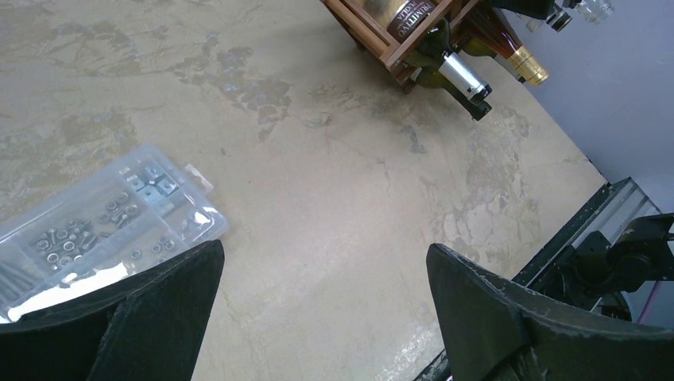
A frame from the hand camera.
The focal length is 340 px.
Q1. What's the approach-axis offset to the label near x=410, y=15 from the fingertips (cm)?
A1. About 34.5 centimeters.

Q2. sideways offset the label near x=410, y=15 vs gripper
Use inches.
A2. 3.5 inches to the right.

